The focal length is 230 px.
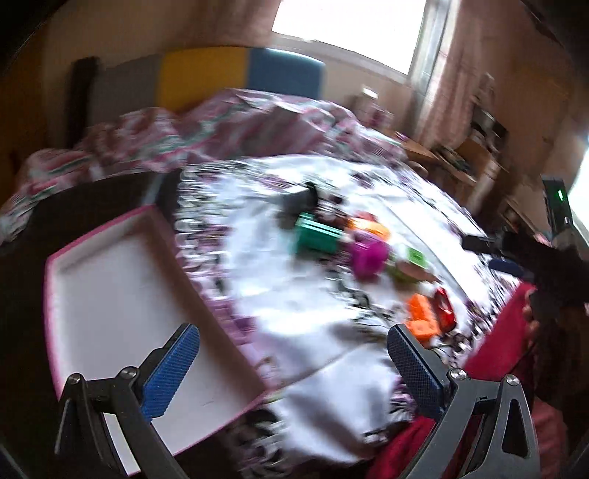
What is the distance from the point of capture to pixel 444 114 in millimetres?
1180

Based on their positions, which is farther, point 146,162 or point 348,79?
point 348,79

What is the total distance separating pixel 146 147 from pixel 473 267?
93.7 centimetres

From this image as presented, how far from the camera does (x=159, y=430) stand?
5.36 inches

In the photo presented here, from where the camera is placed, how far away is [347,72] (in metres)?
1.03

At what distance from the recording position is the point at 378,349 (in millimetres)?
242

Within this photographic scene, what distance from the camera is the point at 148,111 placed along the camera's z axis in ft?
1.94

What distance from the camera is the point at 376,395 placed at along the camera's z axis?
0.20 meters

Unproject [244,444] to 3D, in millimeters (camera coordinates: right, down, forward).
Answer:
(-44, 170, 150)

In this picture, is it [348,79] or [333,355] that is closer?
[333,355]

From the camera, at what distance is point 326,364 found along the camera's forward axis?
218 millimetres

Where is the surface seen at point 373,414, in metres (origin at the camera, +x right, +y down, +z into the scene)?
(0.083, 0.163, 0.183)

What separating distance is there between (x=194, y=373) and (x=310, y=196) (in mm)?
311

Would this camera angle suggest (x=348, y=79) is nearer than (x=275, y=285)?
No

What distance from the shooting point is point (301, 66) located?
0.78 metres

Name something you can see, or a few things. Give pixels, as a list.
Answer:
- pink-rimmed white tray (74, 257)

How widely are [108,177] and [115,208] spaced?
0.873 feet

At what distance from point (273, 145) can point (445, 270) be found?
0.57m
